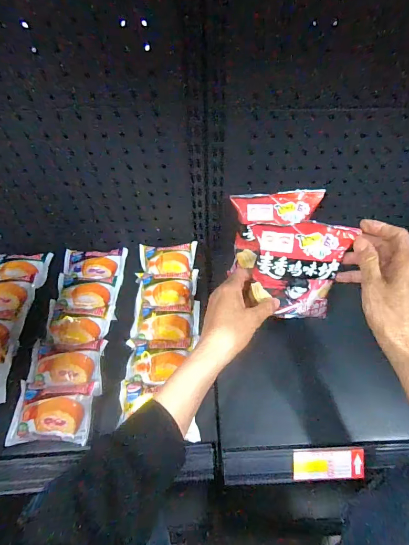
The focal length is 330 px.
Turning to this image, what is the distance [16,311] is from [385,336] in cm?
50.9

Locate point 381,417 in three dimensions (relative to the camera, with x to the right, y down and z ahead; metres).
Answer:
(0.237, 0.193, 0.428)

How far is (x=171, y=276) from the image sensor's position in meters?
0.546

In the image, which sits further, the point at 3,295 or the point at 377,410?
the point at 3,295

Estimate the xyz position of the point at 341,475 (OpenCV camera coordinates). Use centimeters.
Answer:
(17.6, 26.2, 41.2)

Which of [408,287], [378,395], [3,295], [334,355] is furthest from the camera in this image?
[3,295]

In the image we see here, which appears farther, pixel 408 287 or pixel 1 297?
pixel 1 297

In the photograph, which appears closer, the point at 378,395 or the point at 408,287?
the point at 408,287

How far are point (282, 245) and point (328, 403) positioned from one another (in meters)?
0.245

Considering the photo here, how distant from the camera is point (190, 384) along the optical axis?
1.134 feet

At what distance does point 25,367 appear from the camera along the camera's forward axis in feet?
1.522

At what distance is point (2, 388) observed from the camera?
1.478 ft

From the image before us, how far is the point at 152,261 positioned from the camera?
574 millimetres

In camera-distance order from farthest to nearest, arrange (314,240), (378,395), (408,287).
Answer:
(378,395) → (314,240) → (408,287)

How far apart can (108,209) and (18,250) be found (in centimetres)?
18.9

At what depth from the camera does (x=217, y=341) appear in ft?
1.207

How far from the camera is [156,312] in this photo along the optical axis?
499 millimetres

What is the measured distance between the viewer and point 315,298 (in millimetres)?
434

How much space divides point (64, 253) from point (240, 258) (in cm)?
31.9

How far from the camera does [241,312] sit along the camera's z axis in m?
0.390

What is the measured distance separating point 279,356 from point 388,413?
160mm

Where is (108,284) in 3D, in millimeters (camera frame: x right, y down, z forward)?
(-156, 19, 542)

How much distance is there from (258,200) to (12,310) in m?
0.410
